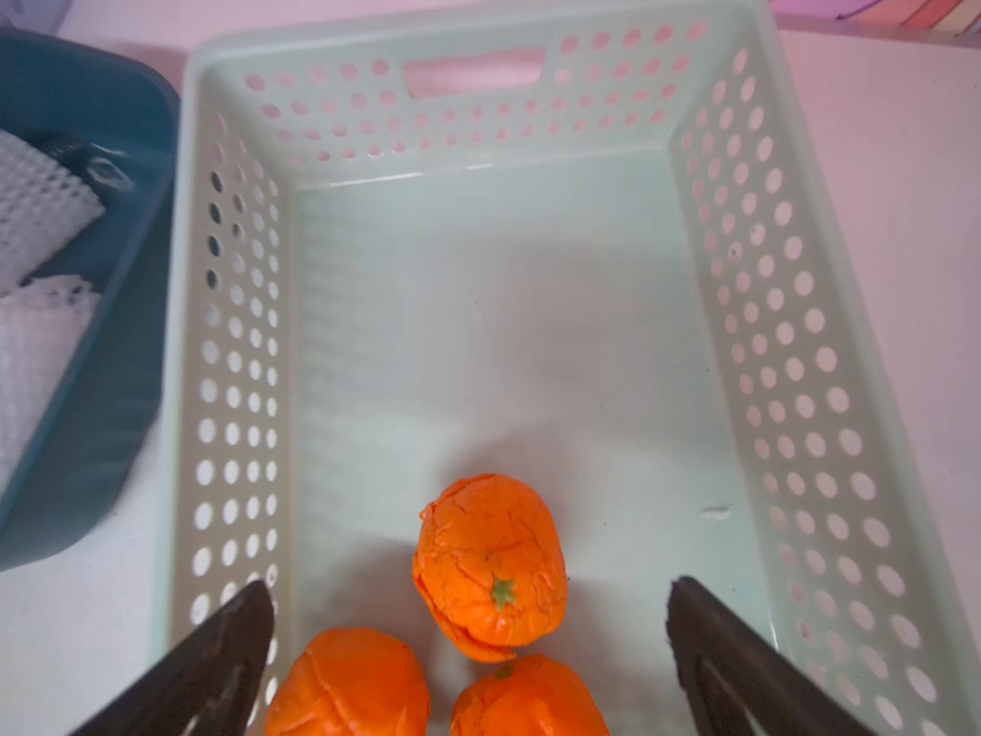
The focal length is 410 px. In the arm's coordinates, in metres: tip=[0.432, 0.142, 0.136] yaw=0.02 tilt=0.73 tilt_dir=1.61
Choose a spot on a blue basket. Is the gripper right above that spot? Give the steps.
Blue basket: at (22, 83)
Spot straight below the gripper: (478, 559)
Gap right in the picture ≈ -0.264 m
Gap up in the picture ≈ 0.231 m
Picture right, in the arm's axes = (cos(yaw), sin(yaw)) = (cos(0.02), sin(0.02)) = (1.000, 0.020)
Picture up, in the arm's axes = (-sin(yaw), cos(yaw)) = (-0.020, 1.000)
Move = gap right · picture right + gap up · picture up = -0.264 · (1.000, 0.020) + 0.231 · (-0.020, 1.000) = (-0.269, 0.226) m
Goal = tip + move = (0.432, 0.142) + (-0.269, 0.226) = (0.163, 0.368) m
Length of the move = √((-0.269)² + 0.226²) = 0.351 m
Lined up (within 0.02 m)? 0.351 ≥ 0.02, so no
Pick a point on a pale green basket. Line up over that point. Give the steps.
Pale green basket: at (533, 282)
Spot straight below the gripper: (478, 559)
Gap right in the picture ≈ 0.031 m
Gap up in the picture ≈ 0.131 m
Picture right, in the arm's axes = (cos(yaw), sin(yaw)) = (cos(0.02), sin(0.02)) = (1.000, 0.020)
Picture up, in the arm's axes = (-sin(yaw), cos(yaw)) = (-0.020, 1.000)
Move = gap right · picture right + gap up · picture up = 0.031 · (1.000, 0.020) + 0.131 · (-0.020, 1.000) = (0.028, 0.132) m
Goal = tip + move = (0.432, 0.142) + (0.028, 0.132) = (0.460, 0.274) m
Length of the move = √(0.028² + 0.132²) = 0.135 m
Lined up before the move (within 0.02 m)? 0.135 ≥ 0.02, so no
